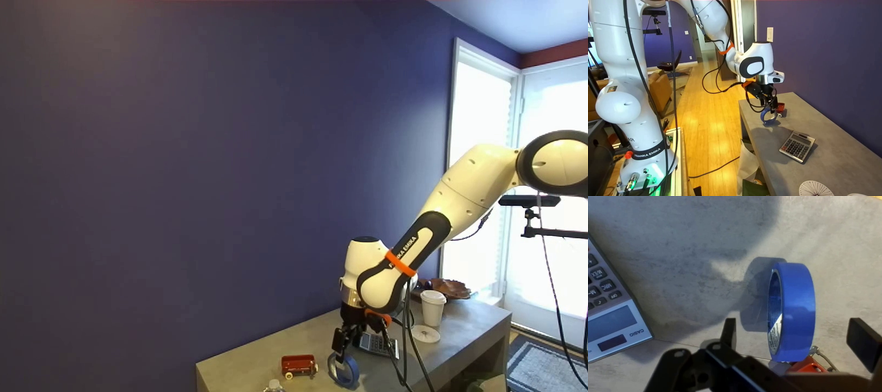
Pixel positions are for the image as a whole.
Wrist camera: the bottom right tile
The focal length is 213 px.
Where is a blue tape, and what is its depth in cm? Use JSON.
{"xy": [800, 312], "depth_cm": 15.8}
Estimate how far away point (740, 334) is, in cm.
27.5
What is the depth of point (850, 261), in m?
0.235
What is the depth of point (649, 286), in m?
0.242
